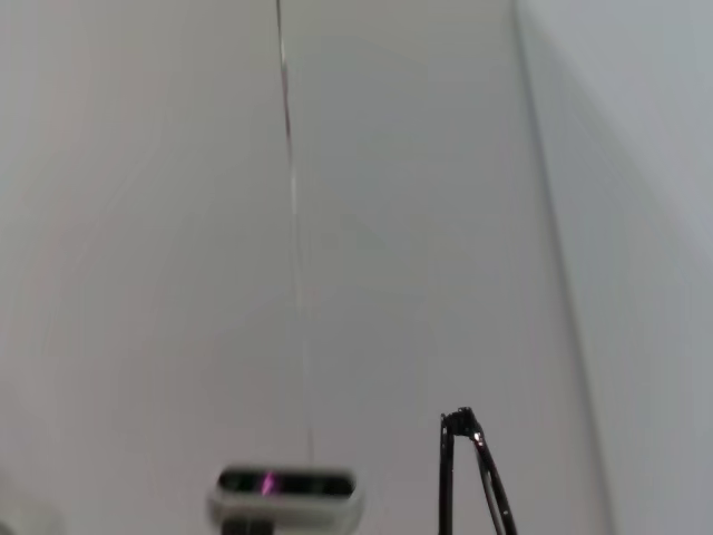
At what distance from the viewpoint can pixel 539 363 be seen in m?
0.945

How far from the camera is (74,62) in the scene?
0.923 meters

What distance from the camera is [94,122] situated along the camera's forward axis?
0.905m

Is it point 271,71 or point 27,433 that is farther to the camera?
point 271,71

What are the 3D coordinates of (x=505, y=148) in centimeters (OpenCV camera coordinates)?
(21.4, -18.3, 102.6)

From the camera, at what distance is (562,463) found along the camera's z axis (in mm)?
911

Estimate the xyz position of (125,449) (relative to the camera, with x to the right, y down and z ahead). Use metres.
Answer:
(-0.280, 0.212, 0.798)

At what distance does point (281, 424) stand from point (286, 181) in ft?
1.083

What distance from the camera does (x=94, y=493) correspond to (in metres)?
0.778

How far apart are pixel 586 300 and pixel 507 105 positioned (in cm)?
33.0

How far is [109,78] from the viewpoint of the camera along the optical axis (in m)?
0.927

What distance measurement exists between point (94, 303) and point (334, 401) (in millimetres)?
323

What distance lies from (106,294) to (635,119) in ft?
2.238

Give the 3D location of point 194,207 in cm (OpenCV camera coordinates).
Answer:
(-22.6, -8.2, 90.1)

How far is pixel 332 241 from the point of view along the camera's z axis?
929mm

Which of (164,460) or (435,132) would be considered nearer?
(164,460)

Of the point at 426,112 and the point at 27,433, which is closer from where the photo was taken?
the point at 27,433

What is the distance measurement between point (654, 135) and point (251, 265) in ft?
1.706

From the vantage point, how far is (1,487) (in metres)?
0.758

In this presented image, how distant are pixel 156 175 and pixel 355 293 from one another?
0.309 meters

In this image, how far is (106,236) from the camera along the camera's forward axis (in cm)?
86.5
